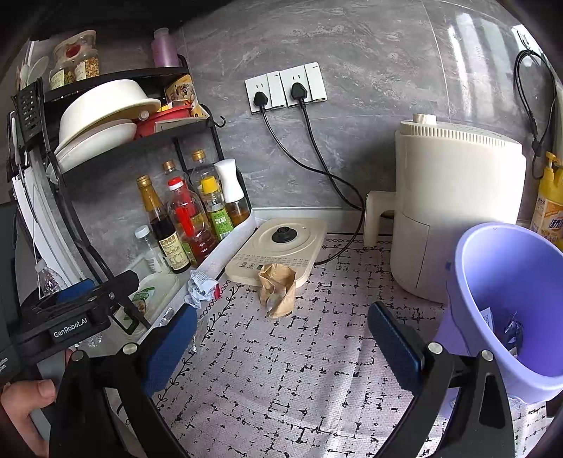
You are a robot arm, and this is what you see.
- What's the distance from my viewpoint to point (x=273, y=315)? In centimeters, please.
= 30.5
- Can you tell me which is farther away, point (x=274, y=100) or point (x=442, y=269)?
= point (x=274, y=100)
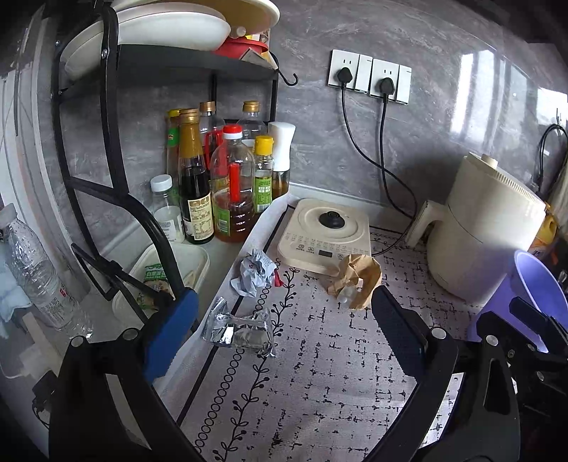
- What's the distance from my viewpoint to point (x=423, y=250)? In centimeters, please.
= 44.7
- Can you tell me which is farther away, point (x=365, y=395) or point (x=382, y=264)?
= point (x=382, y=264)
